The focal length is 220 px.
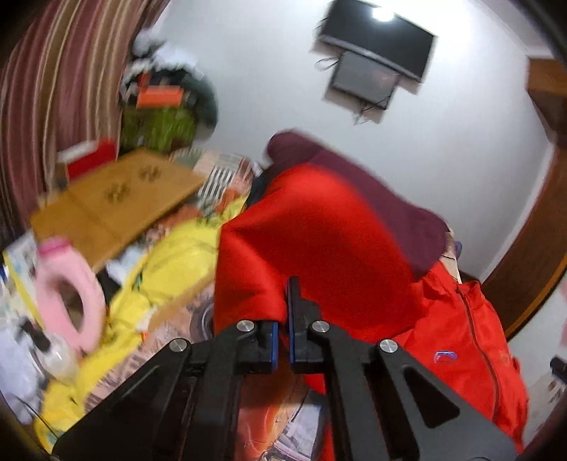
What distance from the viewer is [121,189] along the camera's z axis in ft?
1.50

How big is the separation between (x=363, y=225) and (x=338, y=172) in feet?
0.15

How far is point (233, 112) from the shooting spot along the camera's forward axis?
4.472ft

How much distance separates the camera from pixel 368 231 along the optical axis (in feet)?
0.55

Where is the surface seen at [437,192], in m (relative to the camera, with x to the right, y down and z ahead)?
(1.198, -0.284, 1.382)

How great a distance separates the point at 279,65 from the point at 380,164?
0.98 meters

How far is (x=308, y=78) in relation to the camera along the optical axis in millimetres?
1174

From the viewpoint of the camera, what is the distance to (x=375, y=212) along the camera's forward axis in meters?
0.18

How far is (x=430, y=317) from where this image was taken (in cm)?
32.2

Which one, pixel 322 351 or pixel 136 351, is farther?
pixel 136 351

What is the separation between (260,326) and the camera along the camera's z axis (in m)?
0.09

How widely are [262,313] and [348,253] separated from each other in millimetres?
95

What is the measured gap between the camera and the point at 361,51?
953mm

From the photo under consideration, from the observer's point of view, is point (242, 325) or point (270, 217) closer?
point (242, 325)

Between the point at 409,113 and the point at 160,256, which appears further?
the point at 409,113

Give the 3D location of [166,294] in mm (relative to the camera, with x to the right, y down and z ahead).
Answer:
(-162, 91, 259)

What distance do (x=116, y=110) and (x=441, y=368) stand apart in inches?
71.38

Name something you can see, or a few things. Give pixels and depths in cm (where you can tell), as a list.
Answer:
- sleeve (312, 248): 15.1 cm
- yellow garment (166, 262): 28.7 cm
- pink ring cushion (67, 294)
- wooden board (117, 198): 43.4 cm
